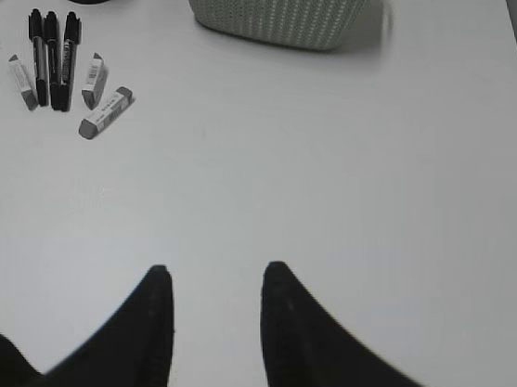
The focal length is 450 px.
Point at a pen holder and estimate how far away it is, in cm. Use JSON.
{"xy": [302, 23], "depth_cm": 45.3}
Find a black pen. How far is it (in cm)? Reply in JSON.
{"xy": [35, 22], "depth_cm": 47.3}
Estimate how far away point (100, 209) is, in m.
0.37
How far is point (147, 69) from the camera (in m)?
0.46
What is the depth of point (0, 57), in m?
0.46
